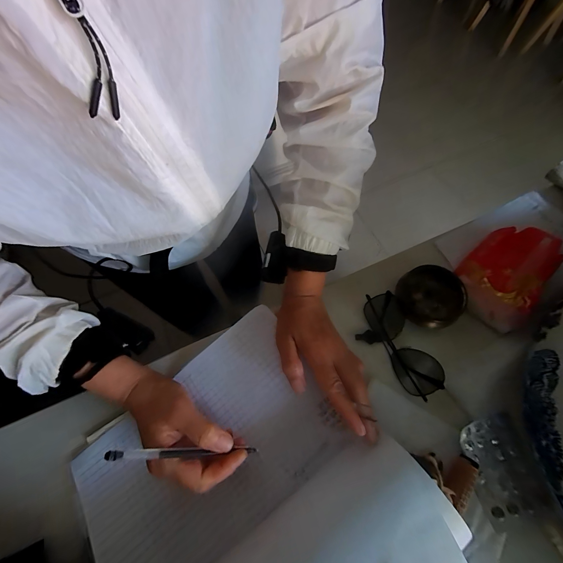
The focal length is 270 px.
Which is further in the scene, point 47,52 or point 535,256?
point 535,256

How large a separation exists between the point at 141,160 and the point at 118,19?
64 mm

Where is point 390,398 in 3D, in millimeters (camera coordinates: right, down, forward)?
(134, 144, 334)

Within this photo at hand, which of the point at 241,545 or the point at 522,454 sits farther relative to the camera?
the point at 522,454

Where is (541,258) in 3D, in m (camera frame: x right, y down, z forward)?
(0.339, -0.031, 0.354)

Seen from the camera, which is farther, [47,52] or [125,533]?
[125,533]

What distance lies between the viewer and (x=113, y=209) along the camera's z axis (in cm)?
19.8

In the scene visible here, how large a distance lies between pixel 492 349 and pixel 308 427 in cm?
25.9

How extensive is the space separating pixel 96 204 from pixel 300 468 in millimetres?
319

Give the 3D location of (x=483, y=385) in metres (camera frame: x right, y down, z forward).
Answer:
(0.251, 0.130, 0.337)

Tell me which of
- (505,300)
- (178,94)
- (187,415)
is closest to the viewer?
(178,94)

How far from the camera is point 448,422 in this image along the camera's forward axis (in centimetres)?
32.2

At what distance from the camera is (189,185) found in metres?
0.205

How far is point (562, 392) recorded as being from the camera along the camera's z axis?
261 mm

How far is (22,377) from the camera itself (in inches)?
10.44

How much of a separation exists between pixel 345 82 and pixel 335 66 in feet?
0.101

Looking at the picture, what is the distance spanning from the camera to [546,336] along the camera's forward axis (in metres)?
0.307

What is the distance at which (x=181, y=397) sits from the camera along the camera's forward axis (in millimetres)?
271

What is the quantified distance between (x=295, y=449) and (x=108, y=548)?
0.692ft

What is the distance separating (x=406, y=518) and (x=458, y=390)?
17.6 cm

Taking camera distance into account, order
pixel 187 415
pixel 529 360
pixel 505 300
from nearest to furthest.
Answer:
pixel 187 415 → pixel 529 360 → pixel 505 300

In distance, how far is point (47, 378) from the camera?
269mm

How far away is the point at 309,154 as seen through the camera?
30.8 cm
